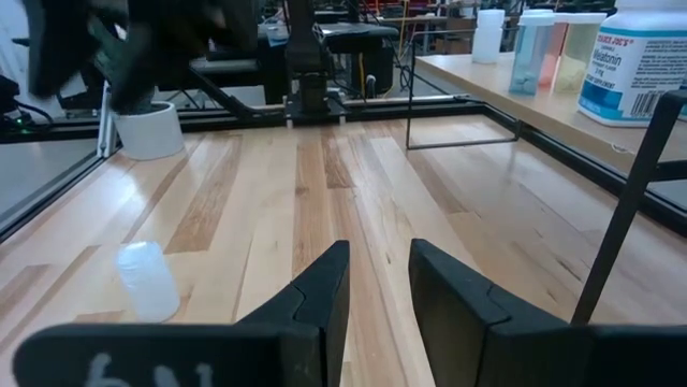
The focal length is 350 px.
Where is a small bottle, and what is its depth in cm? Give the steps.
Location: (487, 26)
Edge pixels: (475, 34), (501, 38)
Size in the image = √((501 − 475)² + (38 − 34)²) = 26 px
Real size ≈ 3.2 cm
Distance = focal length × real size ÷ size in the image = 350 × 3.2 ÷ 26 = 43.1 cm
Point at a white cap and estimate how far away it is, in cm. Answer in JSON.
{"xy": [540, 19], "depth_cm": 28.0}
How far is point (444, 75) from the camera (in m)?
0.41
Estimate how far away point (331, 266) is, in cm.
8.5
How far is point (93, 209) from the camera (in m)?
0.45
